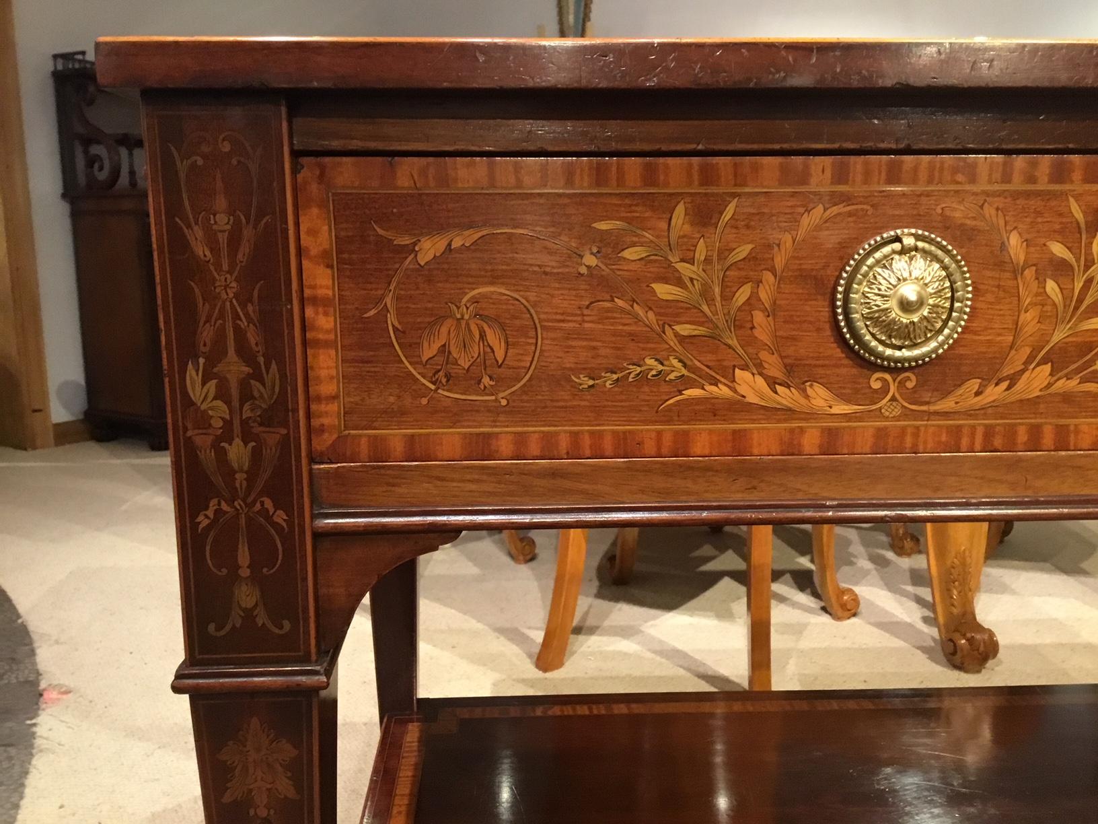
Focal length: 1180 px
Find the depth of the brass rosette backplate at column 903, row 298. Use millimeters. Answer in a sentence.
In camera coordinates, the brass rosette backplate at column 903, row 298 has a depth of 499 mm.
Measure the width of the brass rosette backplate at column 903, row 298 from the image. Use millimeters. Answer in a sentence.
A gripper closing on the brass rosette backplate at column 903, row 298 needs an opening of about 60 mm.
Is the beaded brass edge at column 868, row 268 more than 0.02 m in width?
Yes.
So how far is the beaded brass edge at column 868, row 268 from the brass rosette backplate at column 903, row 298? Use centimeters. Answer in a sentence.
Measured in 3D, the distance from the beaded brass edge at column 868, row 268 to the brass rosette backplate at column 903, row 298 is 1.9 cm.
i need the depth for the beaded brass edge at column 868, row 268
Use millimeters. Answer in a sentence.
The range from the camera to the beaded brass edge at column 868, row 268 is 498 mm.
